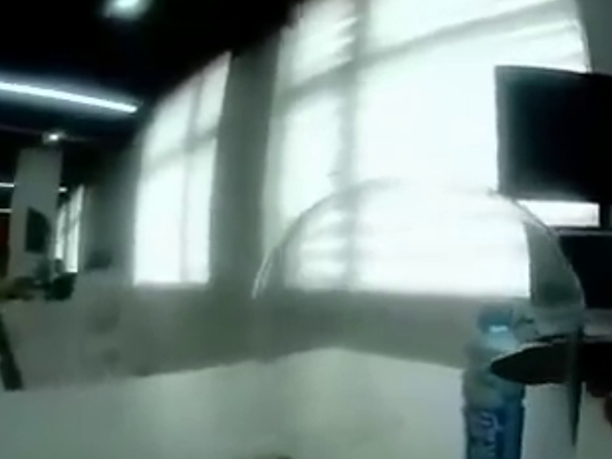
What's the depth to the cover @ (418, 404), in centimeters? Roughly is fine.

72 centimeters.

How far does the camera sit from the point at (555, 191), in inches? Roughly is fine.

37 inches.

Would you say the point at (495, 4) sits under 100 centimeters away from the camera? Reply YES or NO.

NO.

